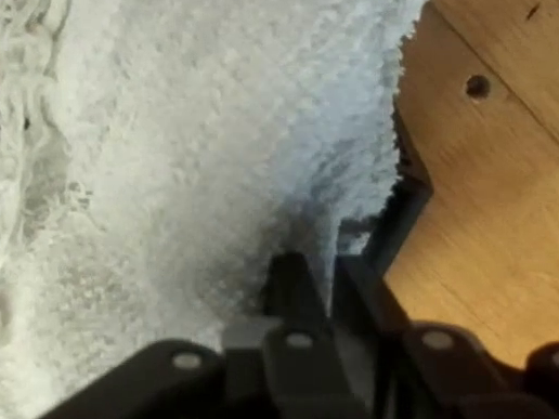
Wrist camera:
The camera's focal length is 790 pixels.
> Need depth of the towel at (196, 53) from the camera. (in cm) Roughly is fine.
16
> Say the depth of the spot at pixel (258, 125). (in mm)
161
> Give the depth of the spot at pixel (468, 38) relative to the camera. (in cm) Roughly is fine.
32
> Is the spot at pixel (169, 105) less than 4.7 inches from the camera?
no
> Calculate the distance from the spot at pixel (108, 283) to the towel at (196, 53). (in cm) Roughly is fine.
5
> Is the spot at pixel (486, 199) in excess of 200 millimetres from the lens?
yes
